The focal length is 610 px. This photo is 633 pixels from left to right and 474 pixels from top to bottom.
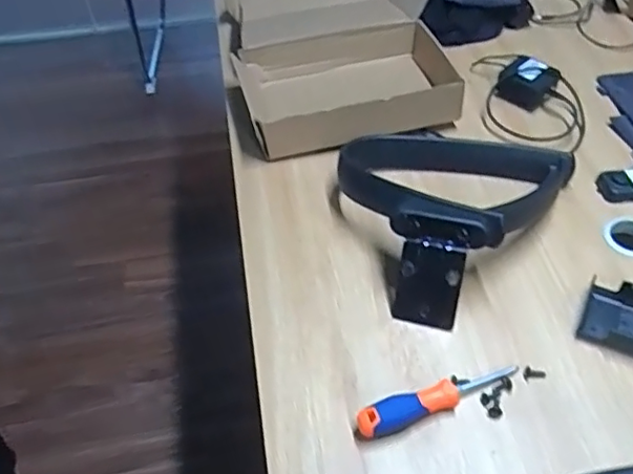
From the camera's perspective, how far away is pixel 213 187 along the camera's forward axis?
208.4cm

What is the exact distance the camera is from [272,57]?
3.450 ft

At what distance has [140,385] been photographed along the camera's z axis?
61.78 inches

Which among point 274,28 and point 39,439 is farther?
point 39,439

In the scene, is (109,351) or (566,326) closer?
(566,326)

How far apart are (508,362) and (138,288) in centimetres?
137.6

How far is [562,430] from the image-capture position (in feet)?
1.99

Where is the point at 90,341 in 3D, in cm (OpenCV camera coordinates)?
(-60.0, 27.8, 165.5)

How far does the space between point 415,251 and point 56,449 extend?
46.14 inches

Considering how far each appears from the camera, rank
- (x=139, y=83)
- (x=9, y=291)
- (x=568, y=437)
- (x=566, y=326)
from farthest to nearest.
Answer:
1. (x=139, y=83)
2. (x=9, y=291)
3. (x=566, y=326)
4. (x=568, y=437)

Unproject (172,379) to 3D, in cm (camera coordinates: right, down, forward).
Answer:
(-36.4, 36.1, 156.7)

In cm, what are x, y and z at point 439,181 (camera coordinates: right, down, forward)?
(18.1, -8.1, 88.5)

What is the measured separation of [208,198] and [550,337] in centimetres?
152.1

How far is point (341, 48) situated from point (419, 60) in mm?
143

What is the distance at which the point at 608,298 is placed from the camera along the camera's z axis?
2.308 feet

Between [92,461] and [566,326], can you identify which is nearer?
[566,326]

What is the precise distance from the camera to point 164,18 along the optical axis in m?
2.72

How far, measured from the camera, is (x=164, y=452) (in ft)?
4.74

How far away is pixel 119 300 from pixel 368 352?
1252mm

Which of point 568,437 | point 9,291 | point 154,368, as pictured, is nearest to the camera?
point 568,437

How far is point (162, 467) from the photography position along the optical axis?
4.666ft

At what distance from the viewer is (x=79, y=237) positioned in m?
2.03

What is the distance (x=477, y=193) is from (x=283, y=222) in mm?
287
